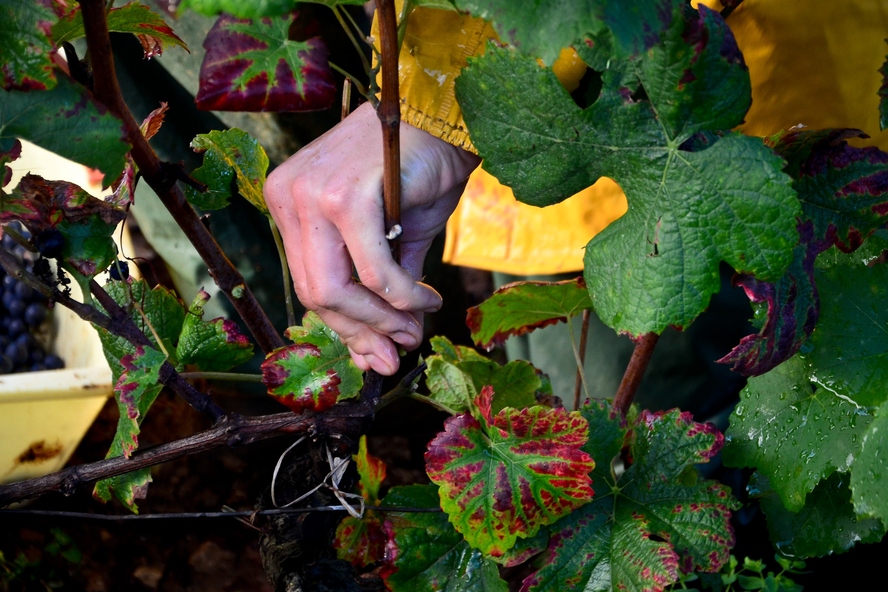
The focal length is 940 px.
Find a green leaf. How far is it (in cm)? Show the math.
Position in the image: (647, 166)
Edge pixels: (474, 58), (786, 266)
Span in pixels = sqrt((786 - 474)**2 + (266 - 58)**2) = 375 px
Physical span ~ 12.5 cm
Depth = focal length * physical span / span in pixels = 940 * 12.5 / 375 = 31.3 cm
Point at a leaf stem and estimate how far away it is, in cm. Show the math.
Position in the image: (284, 270)
Edge pixels: (272, 216), (294, 325)
Span in pixels = sqrt((294 - 272)**2 + (325 - 216)**2) = 111 px
Physical span ~ 5.6 cm
Depth = focal length * physical span / span in pixels = 940 * 5.6 / 111 = 47.4 cm
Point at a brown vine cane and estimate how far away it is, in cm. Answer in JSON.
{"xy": [388, 93], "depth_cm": 31.2}
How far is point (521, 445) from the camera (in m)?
0.393
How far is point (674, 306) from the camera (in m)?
0.309
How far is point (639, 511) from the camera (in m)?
0.427
